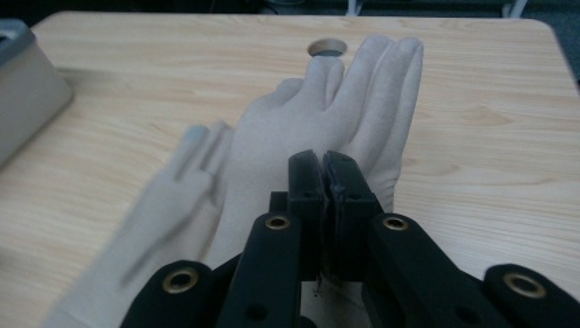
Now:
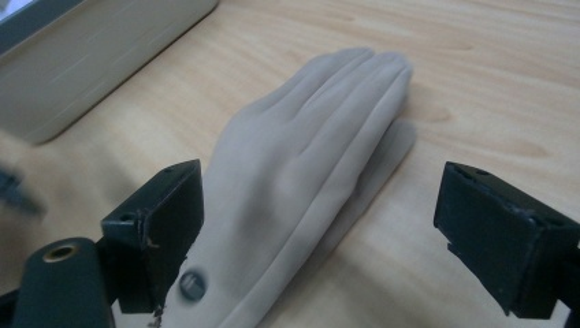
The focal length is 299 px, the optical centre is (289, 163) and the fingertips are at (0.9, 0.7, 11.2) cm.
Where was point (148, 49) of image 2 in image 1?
[9, 148]
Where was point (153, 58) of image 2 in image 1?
[14, 155]
